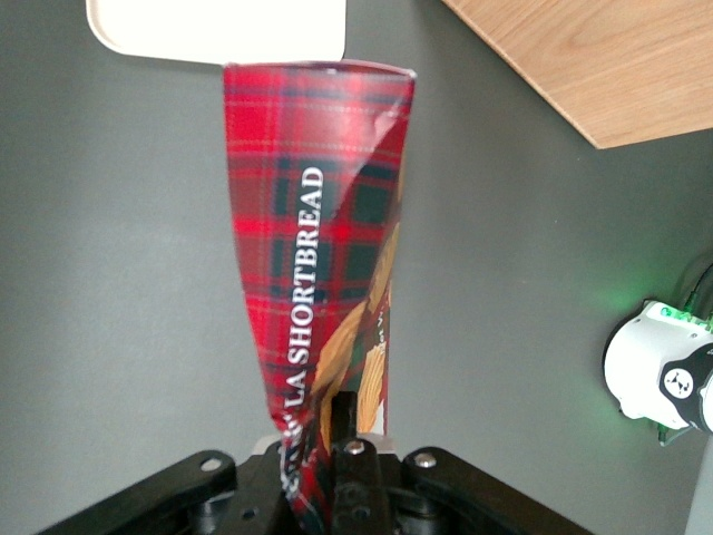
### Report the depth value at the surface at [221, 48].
Approx. 474 millimetres

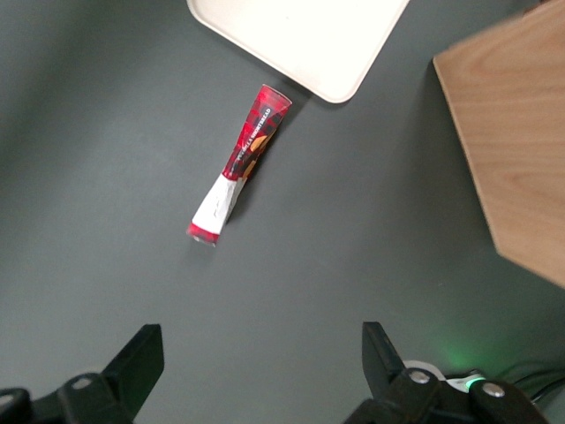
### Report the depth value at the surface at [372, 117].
Approx. 525 millimetres

